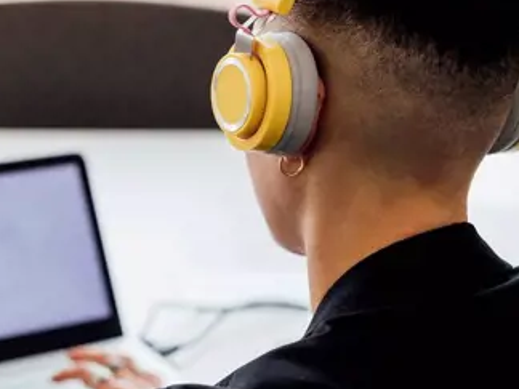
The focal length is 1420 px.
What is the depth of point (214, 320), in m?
1.70
